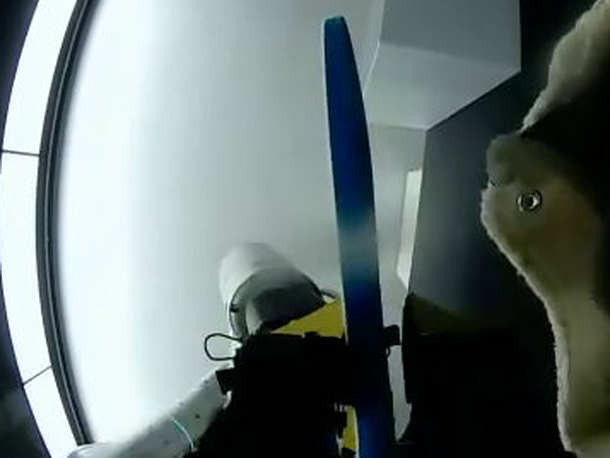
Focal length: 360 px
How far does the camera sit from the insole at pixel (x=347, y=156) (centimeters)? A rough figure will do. 9
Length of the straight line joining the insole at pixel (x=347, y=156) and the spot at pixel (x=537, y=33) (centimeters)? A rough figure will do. 29
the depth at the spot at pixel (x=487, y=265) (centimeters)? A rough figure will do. 34
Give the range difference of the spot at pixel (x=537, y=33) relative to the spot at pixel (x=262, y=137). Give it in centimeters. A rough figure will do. -133
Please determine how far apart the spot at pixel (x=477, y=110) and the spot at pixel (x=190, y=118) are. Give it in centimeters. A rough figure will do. 146
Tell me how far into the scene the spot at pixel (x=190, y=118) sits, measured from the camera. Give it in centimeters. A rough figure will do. 159
